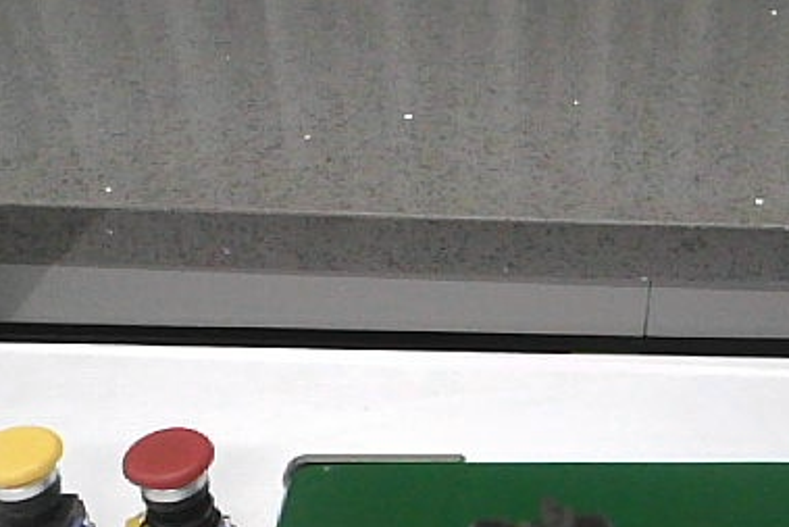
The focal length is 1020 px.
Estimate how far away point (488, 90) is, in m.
0.766
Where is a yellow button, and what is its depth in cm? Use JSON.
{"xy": [15, 459], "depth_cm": 44.7}
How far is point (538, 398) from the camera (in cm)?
61.3
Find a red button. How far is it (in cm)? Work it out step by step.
Location: (167, 459)
Endpoints: (125, 458), (213, 458)
Span in the image = 213 - 125 = 88 px
Actual span: about 3.7 cm
Distance = focal length * actual span / span in the image = 1020 * 3.7 / 88 = 42.9 cm
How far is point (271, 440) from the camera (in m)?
0.578
